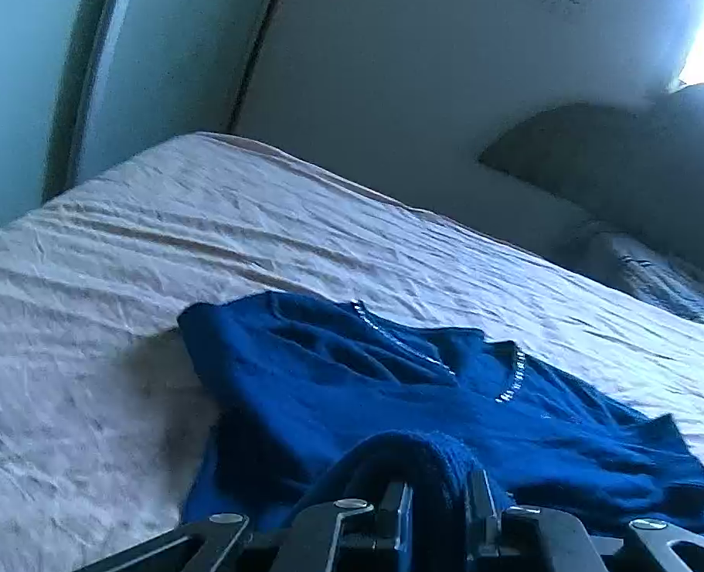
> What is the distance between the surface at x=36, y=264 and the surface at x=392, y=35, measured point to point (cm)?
Around 139.1 cm
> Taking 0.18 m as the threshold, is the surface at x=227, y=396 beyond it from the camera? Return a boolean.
True
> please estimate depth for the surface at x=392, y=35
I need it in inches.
Around 61.1 in
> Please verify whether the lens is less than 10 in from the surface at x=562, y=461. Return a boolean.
False
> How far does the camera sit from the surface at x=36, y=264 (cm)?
Around 40.2 cm
